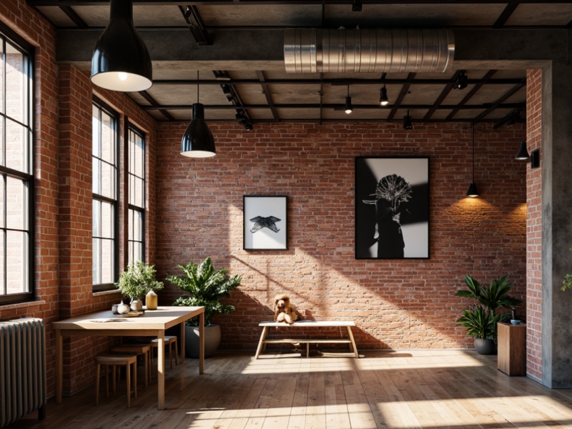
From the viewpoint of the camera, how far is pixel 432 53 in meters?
4.99

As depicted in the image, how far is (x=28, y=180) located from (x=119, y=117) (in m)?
2.34

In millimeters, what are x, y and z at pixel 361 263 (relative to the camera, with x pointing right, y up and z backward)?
(1185, -764, -8420)

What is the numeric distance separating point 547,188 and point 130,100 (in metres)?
5.39

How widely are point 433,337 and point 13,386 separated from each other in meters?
6.06

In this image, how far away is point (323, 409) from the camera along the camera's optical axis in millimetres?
4872

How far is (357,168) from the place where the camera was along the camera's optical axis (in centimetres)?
850

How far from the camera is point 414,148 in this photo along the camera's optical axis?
28.0ft

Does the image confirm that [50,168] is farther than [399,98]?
No

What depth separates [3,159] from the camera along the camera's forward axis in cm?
479

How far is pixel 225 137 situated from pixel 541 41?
4.85 meters

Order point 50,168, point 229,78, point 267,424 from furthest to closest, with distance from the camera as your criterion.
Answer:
point 229,78
point 50,168
point 267,424

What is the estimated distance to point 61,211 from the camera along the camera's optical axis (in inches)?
217

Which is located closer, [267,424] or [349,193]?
[267,424]

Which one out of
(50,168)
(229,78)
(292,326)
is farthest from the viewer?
(292,326)

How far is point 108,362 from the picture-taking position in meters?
5.05

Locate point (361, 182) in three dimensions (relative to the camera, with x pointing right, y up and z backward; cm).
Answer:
(120, 51, -849)

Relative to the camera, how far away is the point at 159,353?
497 cm

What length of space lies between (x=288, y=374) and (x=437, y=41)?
4.09 metres

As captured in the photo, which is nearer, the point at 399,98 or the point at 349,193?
the point at 399,98

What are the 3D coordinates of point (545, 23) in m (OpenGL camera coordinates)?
(2.57, 1.88, -5.29)

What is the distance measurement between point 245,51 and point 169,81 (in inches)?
68.1

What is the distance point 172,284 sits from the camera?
332 inches
